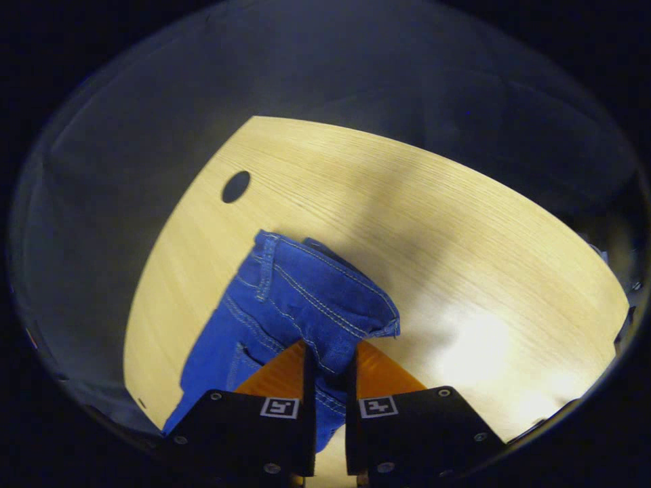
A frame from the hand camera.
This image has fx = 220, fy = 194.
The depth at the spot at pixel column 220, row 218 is 0.264 metres.
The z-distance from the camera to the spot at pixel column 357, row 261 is 0.178 metres.
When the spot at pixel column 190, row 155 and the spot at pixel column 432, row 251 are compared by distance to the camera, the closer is the spot at pixel column 432, row 251.
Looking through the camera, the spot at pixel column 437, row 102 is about 0.354 metres away.
